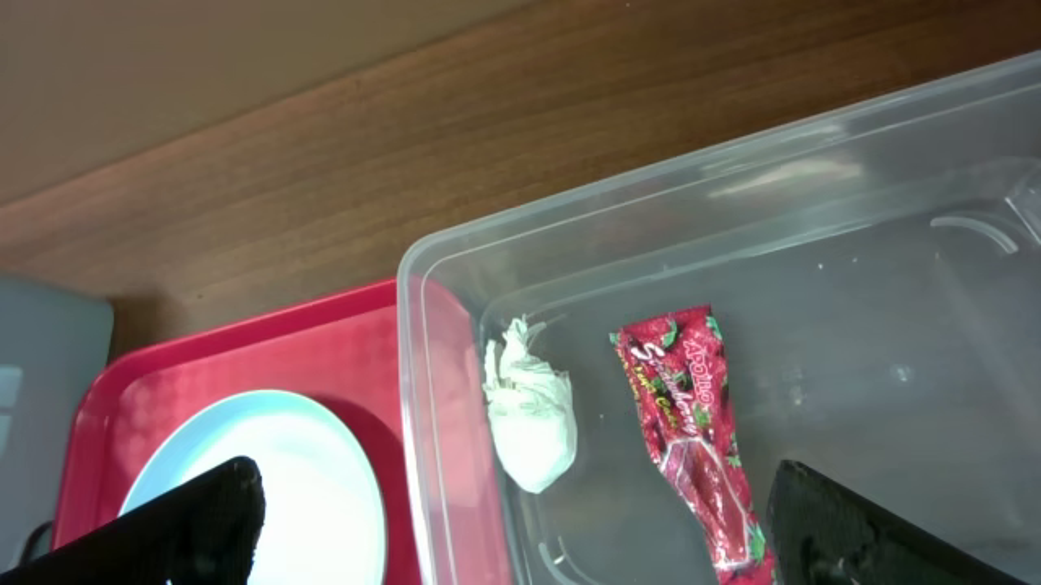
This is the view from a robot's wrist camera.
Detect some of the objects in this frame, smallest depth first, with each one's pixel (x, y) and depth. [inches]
- crumpled white plastic bag: [531, 416]; 10.4 in
- red snack packet: [675, 364]; 11.0 in
- clear plastic bin: [869, 272]; 11.1 in
- light blue plate: [326, 515]; 12.2 in
- red tray: [339, 351]; 13.7 in
- gray plastic container: [54, 342]; 14.7 in

